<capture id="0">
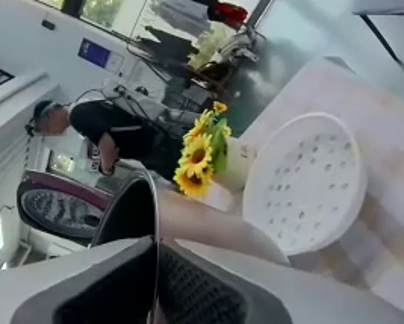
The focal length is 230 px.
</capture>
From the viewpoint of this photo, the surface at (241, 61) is 2.76 metres away.
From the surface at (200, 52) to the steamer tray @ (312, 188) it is 2.89 metres.
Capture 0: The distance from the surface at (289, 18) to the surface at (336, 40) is 0.95 metres.
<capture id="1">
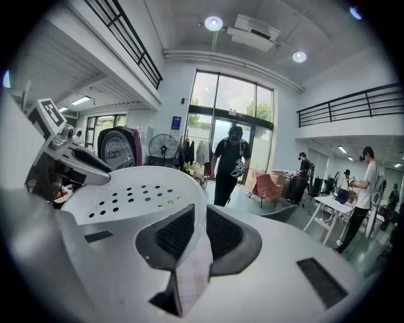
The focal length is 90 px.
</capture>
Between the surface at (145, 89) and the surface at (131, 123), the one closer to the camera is the surface at (145, 89).
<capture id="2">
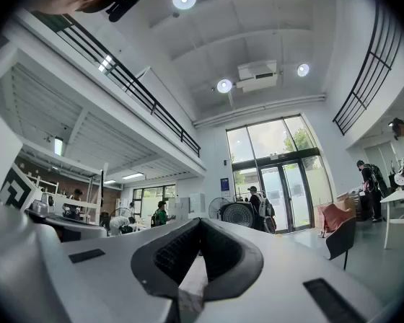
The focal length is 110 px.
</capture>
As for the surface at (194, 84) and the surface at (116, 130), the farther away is the surface at (194, 84).
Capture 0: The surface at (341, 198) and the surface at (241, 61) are 2.82 metres apart.
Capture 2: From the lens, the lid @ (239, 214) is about 0.76 metres away.
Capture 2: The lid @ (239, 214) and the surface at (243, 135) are 4.22 metres apart.
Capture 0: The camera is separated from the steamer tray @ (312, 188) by 0.35 metres.
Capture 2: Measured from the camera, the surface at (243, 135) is 4.42 metres away.
